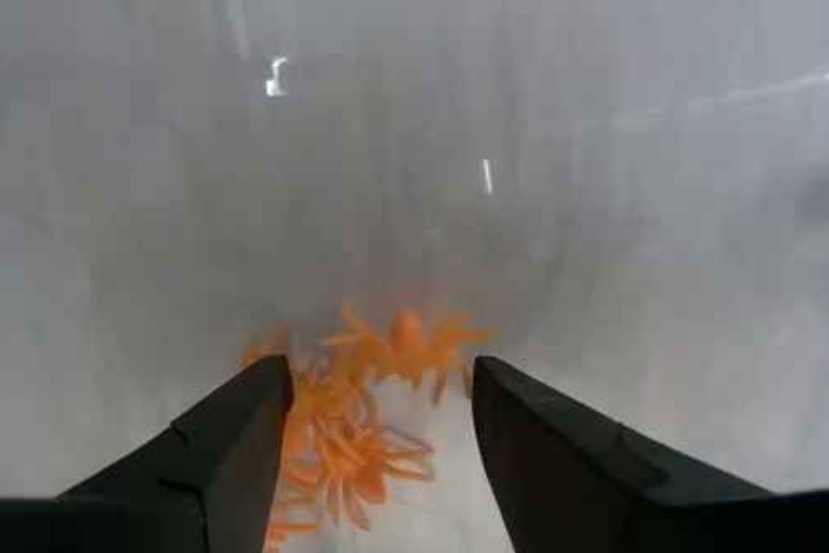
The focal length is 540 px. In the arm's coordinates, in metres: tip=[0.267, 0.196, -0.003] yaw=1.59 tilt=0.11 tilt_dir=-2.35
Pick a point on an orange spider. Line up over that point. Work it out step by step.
Orange spider: at (399, 356)
Spot straight below the gripper: (390, 384)
Gap right in the image ≈ 0.002 m
Gap up in the image ≈ 0.006 m
Image right, in the arm's axes = (cos(yaw), sin(yaw)) = (cos(1.59), sin(1.59)) = (-0.019, 1.000)
Image up, in the arm's axes = (-sin(yaw), cos(yaw)) = (-1.000, -0.019)
Move = gap right × image right + gap up × image up = 0.002 × (-0.019, 1.000) + 0.006 × (-1.000, -0.019) = (-0.006, 0.002) m
Target = tip + move = (0.267, 0.196) + (-0.006, 0.002) = (0.261, 0.198) m
Length of the move = √((-0.006)² + 0.002²) = 0.006 m
Already lined up (within 0.02 m)? 0.006 < 0.02, so yes
